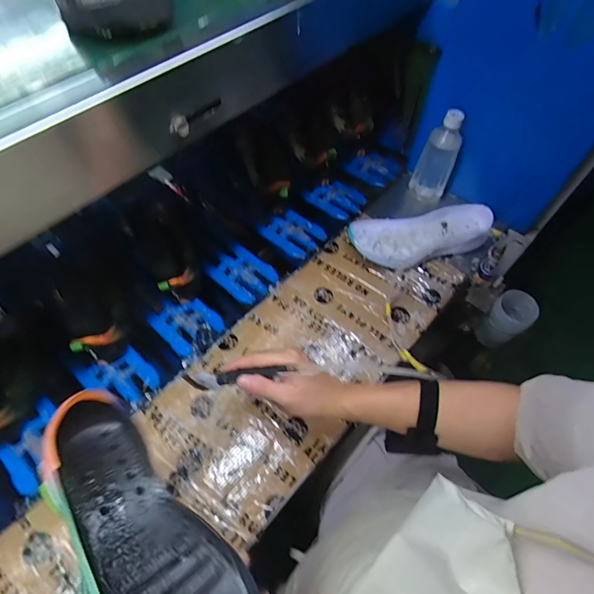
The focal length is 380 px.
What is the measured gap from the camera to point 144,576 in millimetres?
290

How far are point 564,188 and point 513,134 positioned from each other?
261 millimetres

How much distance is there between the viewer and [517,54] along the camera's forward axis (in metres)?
0.388

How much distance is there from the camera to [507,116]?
0.537m

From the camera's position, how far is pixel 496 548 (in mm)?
235

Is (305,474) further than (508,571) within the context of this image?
Yes

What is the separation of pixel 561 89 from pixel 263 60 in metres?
0.558

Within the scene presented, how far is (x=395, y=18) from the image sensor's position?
697 mm

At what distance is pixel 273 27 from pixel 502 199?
586mm

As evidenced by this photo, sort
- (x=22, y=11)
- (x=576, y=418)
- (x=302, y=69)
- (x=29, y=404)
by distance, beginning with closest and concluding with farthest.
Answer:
(x=576, y=418) → (x=22, y=11) → (x=29, y=404) → (x=302, y=69)

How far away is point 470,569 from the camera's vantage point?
240 millimetres

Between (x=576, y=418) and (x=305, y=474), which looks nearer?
(x=576, y=418)

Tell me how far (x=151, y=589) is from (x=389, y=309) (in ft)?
1.553

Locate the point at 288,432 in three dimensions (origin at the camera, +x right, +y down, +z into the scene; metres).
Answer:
(-0.013, 0.194, 0.536)

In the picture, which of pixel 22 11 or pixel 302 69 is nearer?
pixel 22 11

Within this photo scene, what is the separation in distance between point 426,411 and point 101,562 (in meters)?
0.350

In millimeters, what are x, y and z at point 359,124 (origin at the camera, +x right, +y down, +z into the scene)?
(145, -400, 872)

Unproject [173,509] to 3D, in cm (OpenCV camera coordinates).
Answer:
(-10.7, 18.5, 32.7)

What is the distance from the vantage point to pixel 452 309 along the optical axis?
783mm

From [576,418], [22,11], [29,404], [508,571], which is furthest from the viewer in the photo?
[29,404]

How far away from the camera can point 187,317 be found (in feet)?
2.206

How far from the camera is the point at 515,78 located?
0.432 metres

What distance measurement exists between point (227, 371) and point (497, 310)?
1.816ft
